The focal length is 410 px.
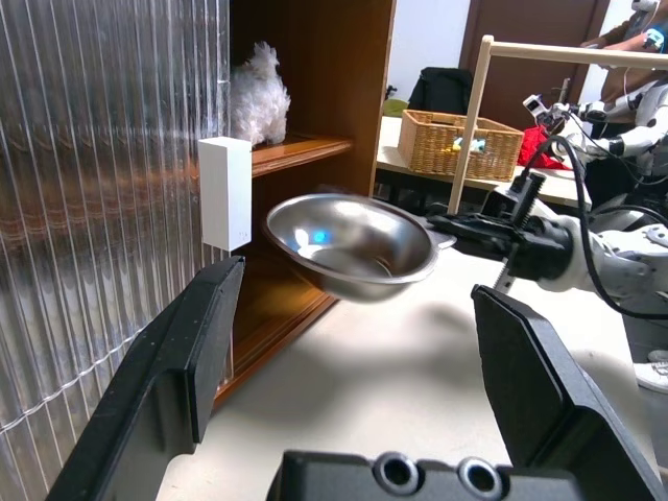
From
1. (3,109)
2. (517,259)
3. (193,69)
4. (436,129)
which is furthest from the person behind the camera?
(436,129)

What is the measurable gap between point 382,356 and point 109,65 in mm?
313

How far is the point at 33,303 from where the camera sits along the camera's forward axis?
6.56 inches

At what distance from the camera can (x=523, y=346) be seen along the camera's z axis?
84 mm

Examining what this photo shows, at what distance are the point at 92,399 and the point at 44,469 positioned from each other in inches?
1.35

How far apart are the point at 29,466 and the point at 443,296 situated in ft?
1.351

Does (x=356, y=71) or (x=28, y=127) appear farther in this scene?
(x=356, y=71)

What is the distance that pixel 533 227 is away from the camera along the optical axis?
1.162 ft

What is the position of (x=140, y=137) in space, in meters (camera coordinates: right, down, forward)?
(-0.090, -0.054, 0.189)

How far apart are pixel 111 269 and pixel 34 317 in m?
0.037

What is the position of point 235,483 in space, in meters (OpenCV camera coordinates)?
(-0.064, 0.149, 0.261)

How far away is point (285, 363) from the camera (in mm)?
368

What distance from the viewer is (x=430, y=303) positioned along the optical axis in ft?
1.566

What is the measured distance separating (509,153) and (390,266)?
2.936 feet

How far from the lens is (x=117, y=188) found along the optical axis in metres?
0.186

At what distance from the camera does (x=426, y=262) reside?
0.981ft

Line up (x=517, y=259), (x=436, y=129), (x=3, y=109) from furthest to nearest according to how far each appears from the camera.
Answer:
(x=436, y=129) → (x=517, y=259) → (x=3, y=109)

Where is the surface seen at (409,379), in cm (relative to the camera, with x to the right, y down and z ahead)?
(6.6, 11.2, 36.1)

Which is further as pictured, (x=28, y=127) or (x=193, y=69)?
(x=193, y=69)

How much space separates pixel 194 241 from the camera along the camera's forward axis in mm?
241

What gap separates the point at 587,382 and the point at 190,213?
0.208m

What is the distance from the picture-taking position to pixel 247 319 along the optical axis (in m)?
0.391
